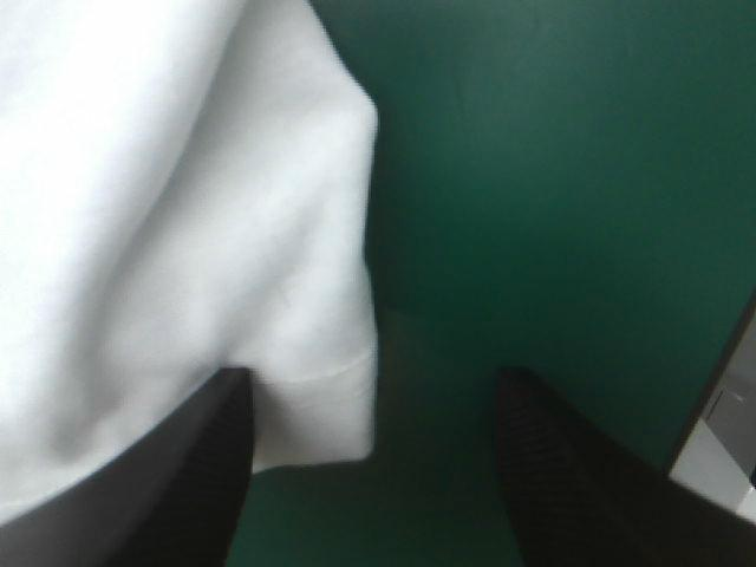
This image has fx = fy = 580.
> how far left-right is the white short-sleeved T-shirt at (178, 213) relative to the hand
[A] 3.7 cm to the right
[B] 3.7 cm to the left
[B]
> I want to point straight at the white short-sleeved T-shirt at (178, 213). In my camera view, up or down?
[A] down
[B] up
[B]
